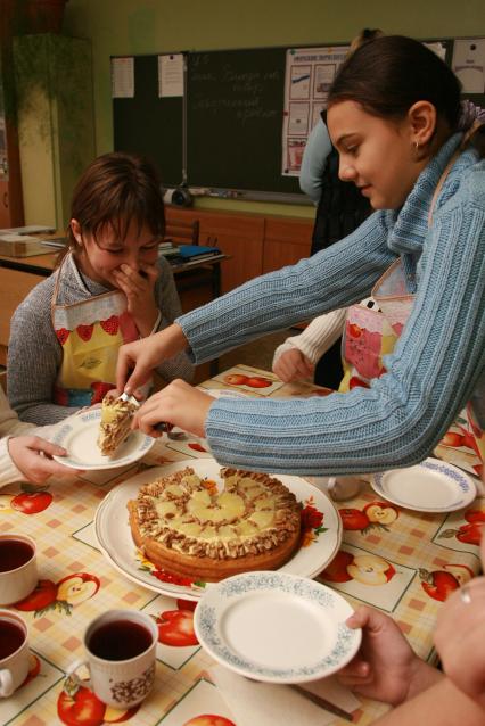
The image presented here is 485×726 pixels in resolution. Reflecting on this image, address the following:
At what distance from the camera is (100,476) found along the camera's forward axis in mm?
1358

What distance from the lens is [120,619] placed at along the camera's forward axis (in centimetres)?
85

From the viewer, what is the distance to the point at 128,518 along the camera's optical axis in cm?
116

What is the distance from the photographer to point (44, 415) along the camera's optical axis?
5.54 ft

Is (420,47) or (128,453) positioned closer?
(420,47)

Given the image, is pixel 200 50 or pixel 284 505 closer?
pixel 284 505

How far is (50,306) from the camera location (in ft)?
5.77

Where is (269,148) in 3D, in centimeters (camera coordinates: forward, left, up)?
(505, -22, 177)

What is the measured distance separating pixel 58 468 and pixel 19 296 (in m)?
2.57

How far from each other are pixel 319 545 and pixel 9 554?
532 millimetres

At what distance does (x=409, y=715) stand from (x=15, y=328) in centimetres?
142

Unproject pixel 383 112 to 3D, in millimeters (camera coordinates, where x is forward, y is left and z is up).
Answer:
(1095, -251, 449)

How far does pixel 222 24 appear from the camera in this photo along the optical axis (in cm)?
504

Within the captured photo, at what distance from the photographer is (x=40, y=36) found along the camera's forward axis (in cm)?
543

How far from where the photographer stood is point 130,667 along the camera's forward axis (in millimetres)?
764

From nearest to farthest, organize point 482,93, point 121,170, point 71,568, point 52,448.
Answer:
point 71,568
point 52,448
point 121,170
point 482,93

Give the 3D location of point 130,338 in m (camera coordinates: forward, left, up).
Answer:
(1.96, 0.36, 0.08)

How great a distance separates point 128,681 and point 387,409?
0.52 metres

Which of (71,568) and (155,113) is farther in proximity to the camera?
(155,113)

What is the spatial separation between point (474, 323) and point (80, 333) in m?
1.23

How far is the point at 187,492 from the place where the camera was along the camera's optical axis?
1.20 m

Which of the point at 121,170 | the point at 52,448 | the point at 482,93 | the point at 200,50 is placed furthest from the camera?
the point at 200,50

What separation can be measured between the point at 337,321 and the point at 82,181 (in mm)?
907
